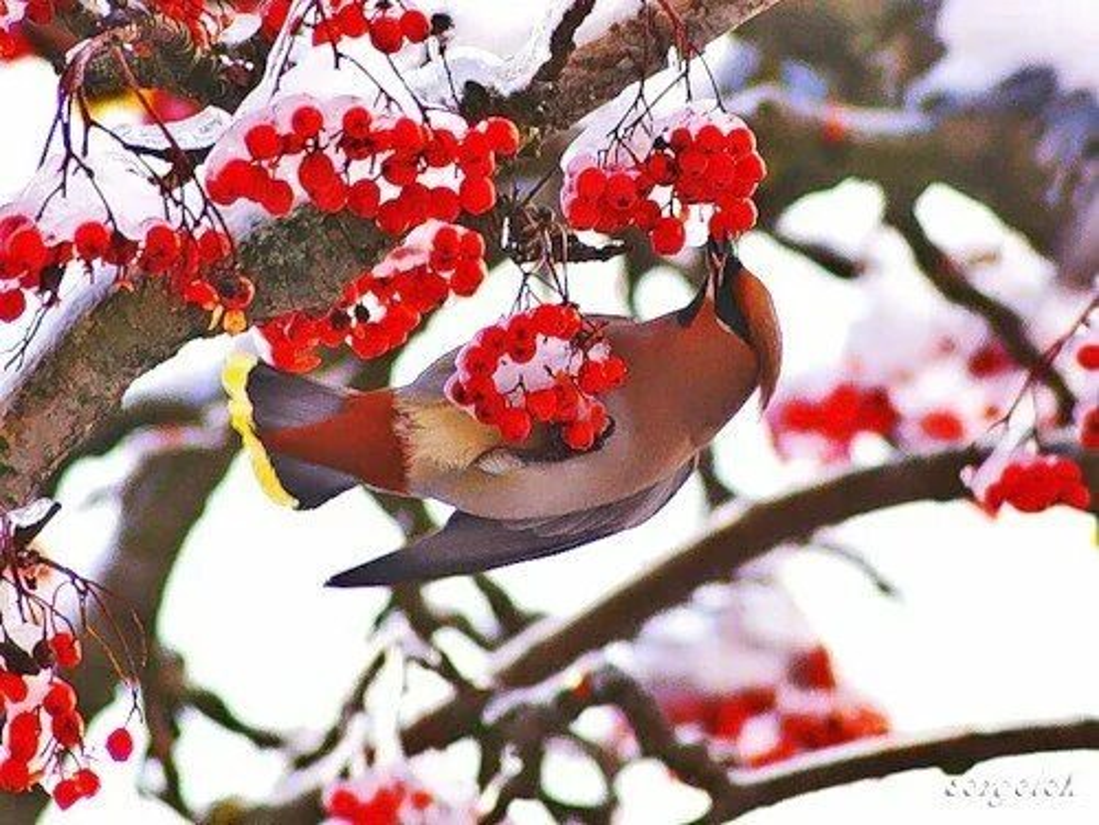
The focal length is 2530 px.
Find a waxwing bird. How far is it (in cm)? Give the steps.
Pixel: (537, 467)
Endpoints: (269, 489), (774, 383)
Span in the image = sqrt((774 - 269)**2 + (489 - 383)**2) = 516 px
Actual span ~ 18.4 cm
Depth = focal length * actual span / span in the image = 2530 * 18.4 / 516 = 90.2 cm
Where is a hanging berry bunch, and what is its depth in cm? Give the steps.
Pixel: (361, 163)
Endpoints: (212, 157), (517, 150)
Span in the image = sqrt((517 - 212)**2 + (157 - 150)**2) = 305 px
Actual span ~ 8.9 cm
Depth = focal length * actual span / span in the image = 2530 * 8.9 / 305 = 73.8 cm
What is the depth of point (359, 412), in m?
0.907
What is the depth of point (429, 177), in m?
0.758
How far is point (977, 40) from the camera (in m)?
1.258
